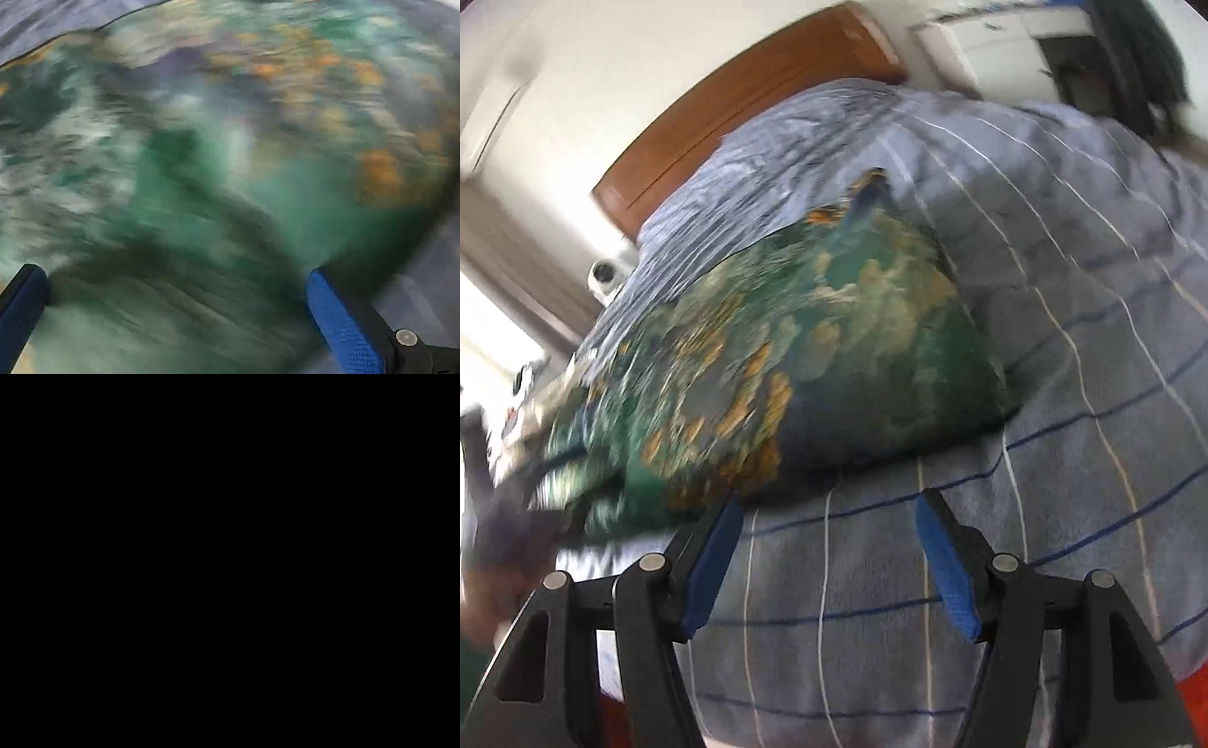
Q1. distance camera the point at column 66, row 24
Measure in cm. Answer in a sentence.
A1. The camera sees the point at column 66, row 24 at a depth of 33.9cm.

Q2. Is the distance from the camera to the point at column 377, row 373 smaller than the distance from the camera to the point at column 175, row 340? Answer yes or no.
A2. Yes.

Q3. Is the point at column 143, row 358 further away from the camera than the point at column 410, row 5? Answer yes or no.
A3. No.

